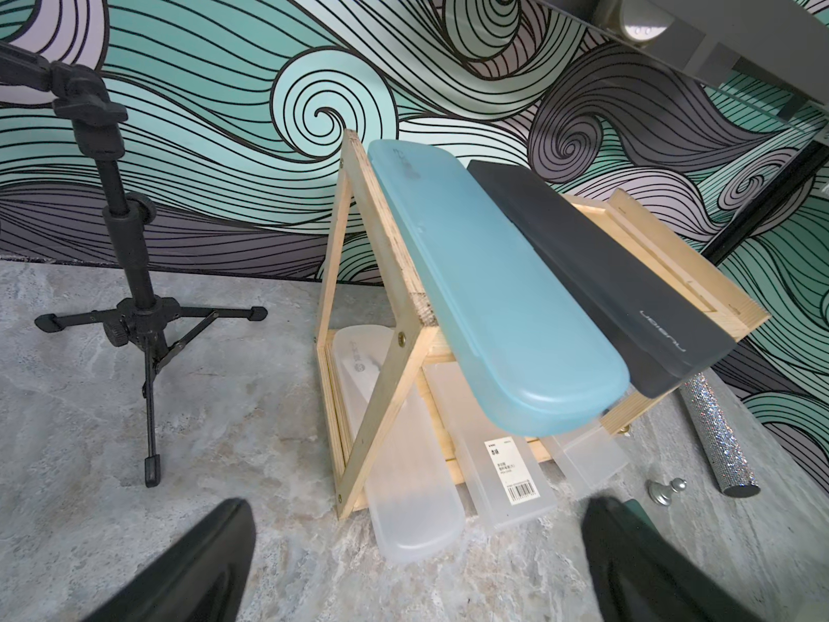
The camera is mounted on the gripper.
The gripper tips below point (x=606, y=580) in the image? No
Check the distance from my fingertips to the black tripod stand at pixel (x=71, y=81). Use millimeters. Approximately 248 millimeters
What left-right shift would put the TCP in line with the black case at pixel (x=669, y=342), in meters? Right: 0.140 meters
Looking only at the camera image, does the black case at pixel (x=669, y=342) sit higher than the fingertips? Yes
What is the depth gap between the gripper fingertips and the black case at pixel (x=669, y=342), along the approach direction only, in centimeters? Approximately 10.5 centimeters
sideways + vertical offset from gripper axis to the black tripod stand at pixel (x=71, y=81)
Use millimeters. Left: 173 millimeters / up: 108 millimeters
